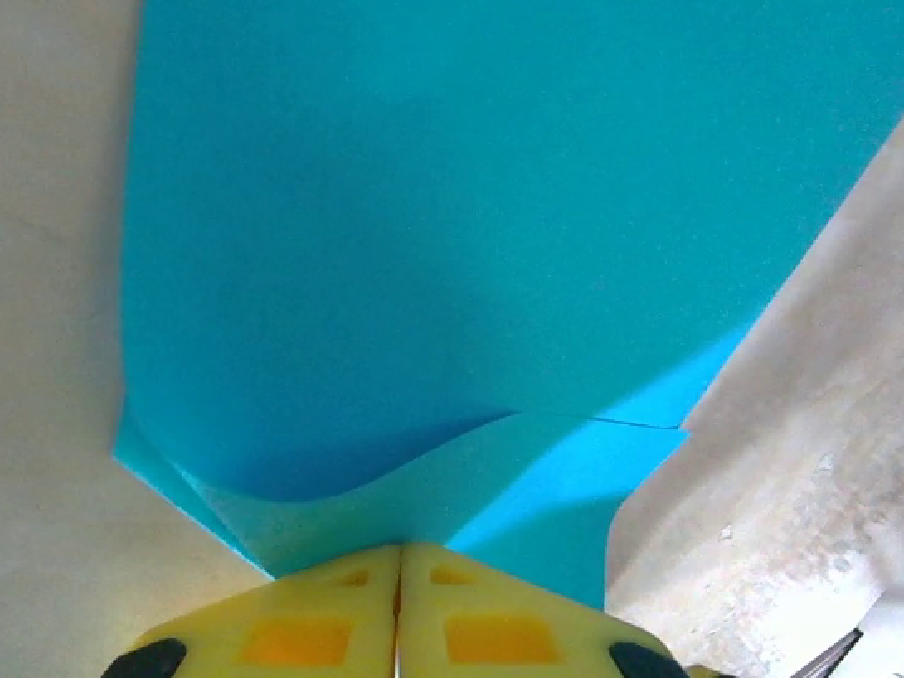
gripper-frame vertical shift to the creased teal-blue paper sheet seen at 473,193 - Up 55 millimetres
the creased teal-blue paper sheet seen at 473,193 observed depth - 71 millimetres
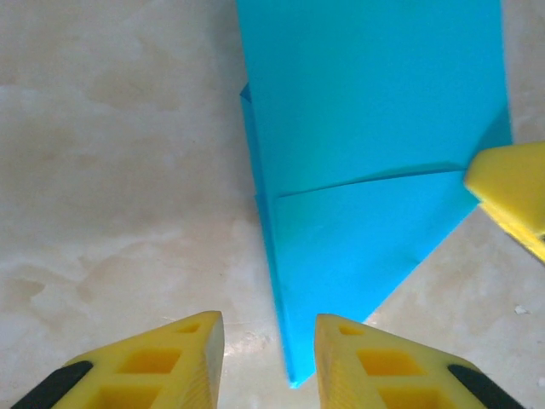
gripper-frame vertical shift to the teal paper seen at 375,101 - Up 51 millimetres
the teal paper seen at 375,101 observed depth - 133 millimetres
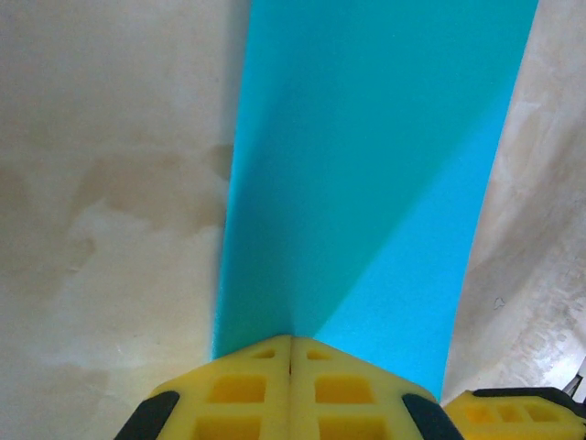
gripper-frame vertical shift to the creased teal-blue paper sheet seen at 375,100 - Up 61 millimetres
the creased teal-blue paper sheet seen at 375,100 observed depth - 83 millimetres
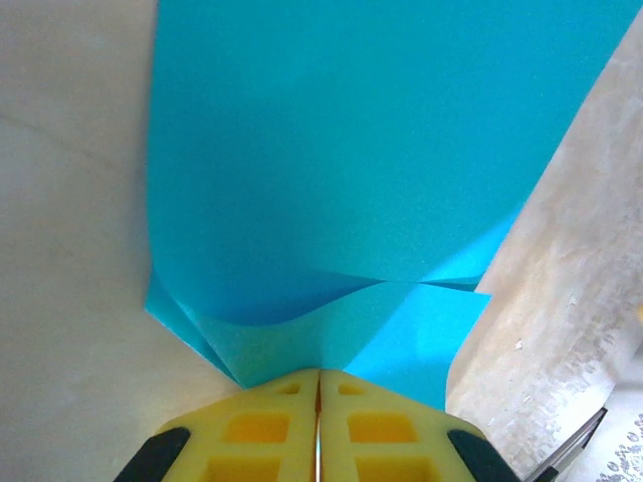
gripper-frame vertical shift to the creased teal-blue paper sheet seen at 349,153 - Up 56 millimetres
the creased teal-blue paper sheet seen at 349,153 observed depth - 68 millimetres
